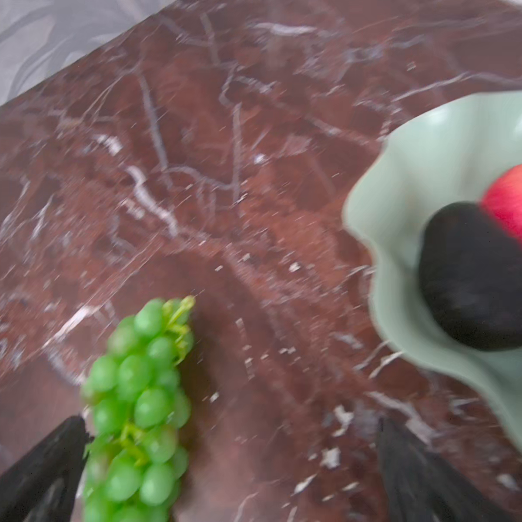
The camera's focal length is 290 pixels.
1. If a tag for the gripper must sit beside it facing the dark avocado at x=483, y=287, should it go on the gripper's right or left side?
right
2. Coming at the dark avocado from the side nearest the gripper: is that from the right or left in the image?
left
